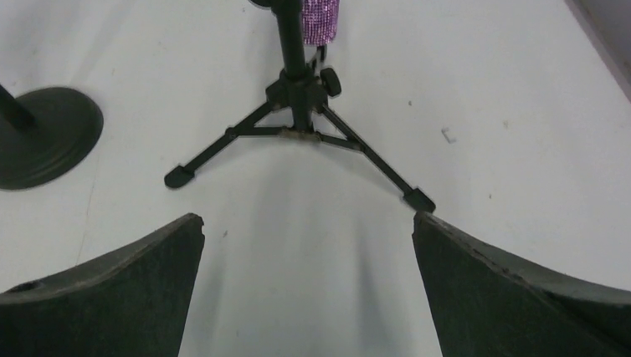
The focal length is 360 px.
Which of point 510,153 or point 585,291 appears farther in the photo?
point 510,153

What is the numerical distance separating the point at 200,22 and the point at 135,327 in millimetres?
392

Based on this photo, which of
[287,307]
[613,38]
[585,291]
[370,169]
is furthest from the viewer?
[613,38]

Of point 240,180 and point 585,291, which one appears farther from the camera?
point 240,180

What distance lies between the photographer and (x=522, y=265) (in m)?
0.091

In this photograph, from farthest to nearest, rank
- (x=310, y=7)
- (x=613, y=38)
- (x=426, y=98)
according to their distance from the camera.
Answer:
(x=613, y=38) → (x=426, y=98) → (x=310, y=7)

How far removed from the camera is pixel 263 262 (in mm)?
244

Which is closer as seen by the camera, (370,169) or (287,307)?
(287,307)

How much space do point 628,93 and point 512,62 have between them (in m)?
0.095

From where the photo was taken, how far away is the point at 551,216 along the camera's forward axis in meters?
0.251

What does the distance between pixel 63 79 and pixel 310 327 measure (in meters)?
0.355

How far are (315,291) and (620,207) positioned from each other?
0.219 metres

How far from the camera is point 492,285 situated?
3.43 inches

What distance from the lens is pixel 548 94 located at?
31.4cm

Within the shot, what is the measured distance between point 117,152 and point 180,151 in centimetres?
5.7

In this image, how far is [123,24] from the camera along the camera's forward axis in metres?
0.415

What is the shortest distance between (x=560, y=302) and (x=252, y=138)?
26.8cm

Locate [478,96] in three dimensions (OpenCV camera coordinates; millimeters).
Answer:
(143, -72, 318)

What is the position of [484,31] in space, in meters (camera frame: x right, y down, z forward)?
(0.173, -0.150, 0.368)

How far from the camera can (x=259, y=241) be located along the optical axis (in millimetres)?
253

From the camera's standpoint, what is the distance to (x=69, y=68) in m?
0.376

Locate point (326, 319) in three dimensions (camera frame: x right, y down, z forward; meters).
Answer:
(0.007, 0.087, 0.222)

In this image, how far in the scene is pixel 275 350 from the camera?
21.3cm
